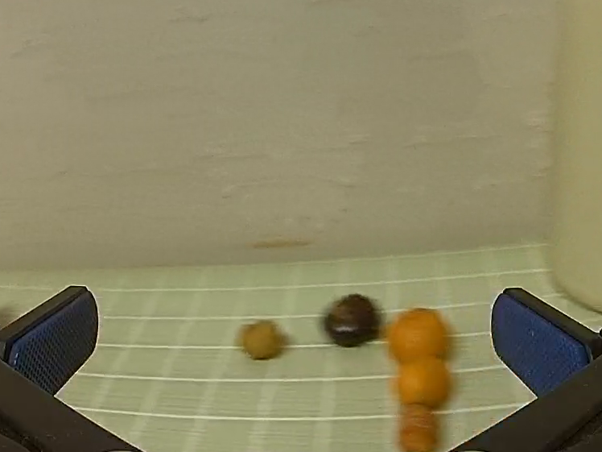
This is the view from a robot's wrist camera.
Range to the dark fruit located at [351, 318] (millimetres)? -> Approx. 374 millimetres
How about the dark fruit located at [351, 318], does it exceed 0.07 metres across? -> Nope
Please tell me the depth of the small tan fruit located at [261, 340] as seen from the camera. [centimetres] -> Approx. 37.0 centimetres
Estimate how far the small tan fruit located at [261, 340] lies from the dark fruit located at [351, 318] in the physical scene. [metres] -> Approx. 0.059 metres
